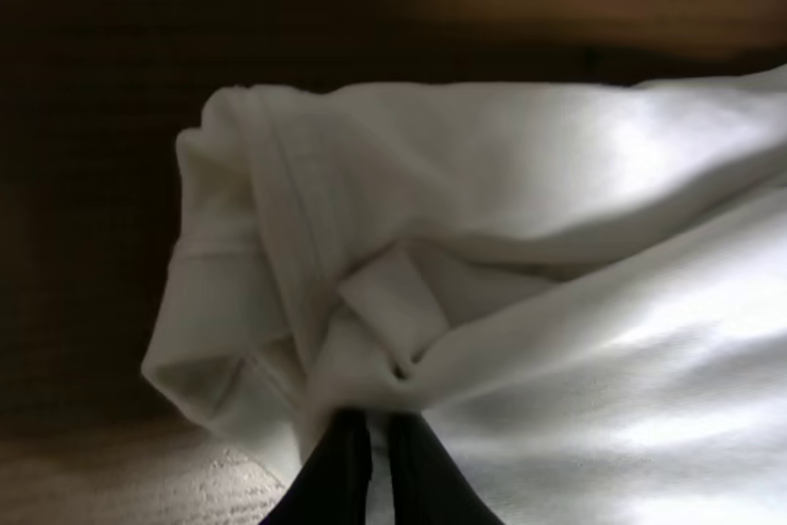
Please say whether the white garment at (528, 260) lies to the right of the robot's hand.
A) Yes
B) No
Answer: A
How far in front of the end effector tip, along its axis, is the white garment?
Answer: 1.9cm
Using the camera on the wrist, should the hand be nudged up or down to point right at the white garment?
A) down
B) up
Answer: B
